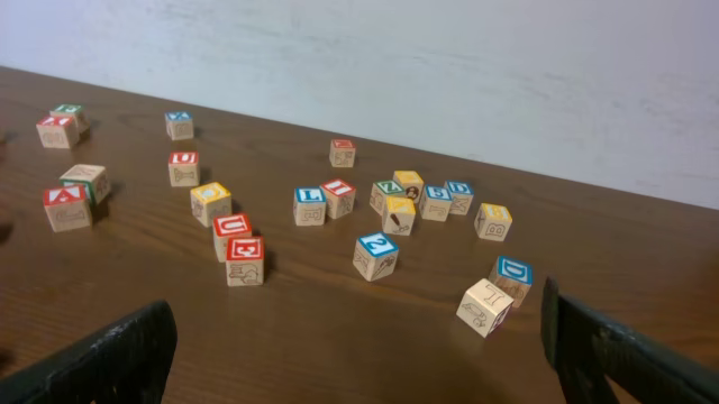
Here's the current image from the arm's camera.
Estimate depth: the point at (226, 47). Answer: roughly 22.9 inches
How far off is the point at (704, 227) from the point at (226, 47)? Answer: roughly 30.7 inches
Depth reading at the point at (704, 227)? Answer: roughly 21.0 inches
Depth estimate for the point at (110, 311), please. Answer: roughly 10.8 inches
Between the point at (97, 233) and the point at (303, 272), how far is it? Answer: roughly 7.8 inches
What's the depth of the point at (437, 282) in this frame? Answer: roughly 13.9 inches
Between the point at (64, 301) and the point at (97, 233), which is further from where the shot was taken? Answer: the point at (97, 233)
How far does the point at (303, 272) lie from the point of view of this shot? Answer: roughly 13.3 inches
